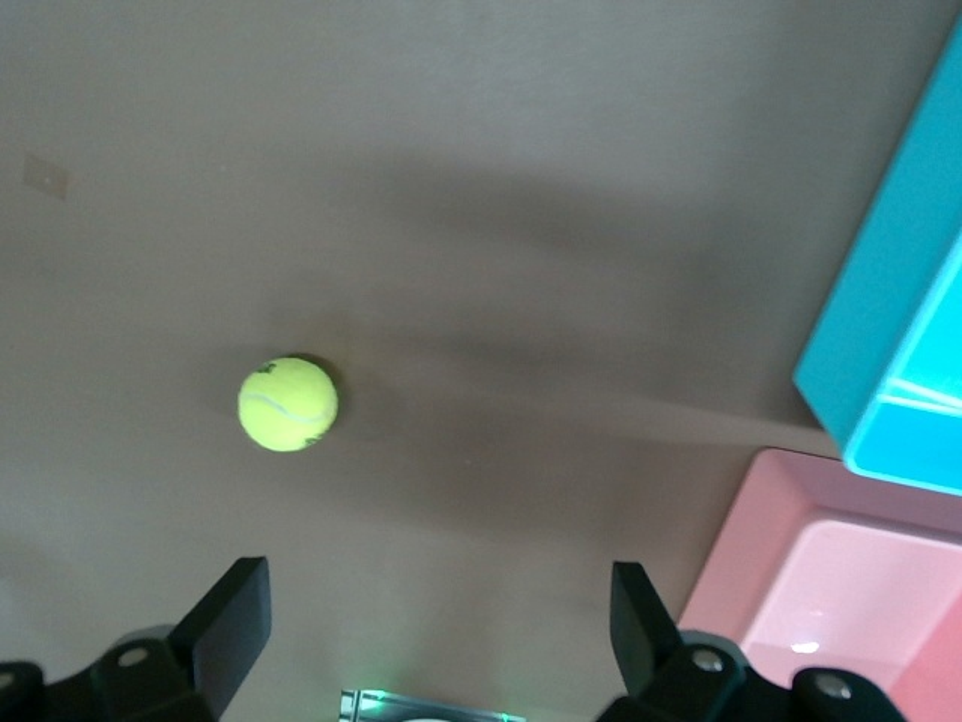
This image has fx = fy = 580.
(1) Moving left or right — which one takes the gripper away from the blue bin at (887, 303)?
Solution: Left
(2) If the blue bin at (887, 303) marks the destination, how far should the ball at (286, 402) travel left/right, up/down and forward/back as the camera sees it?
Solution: Right: 370 millimetres, up: 62 millimetres and back: 66 millimetres
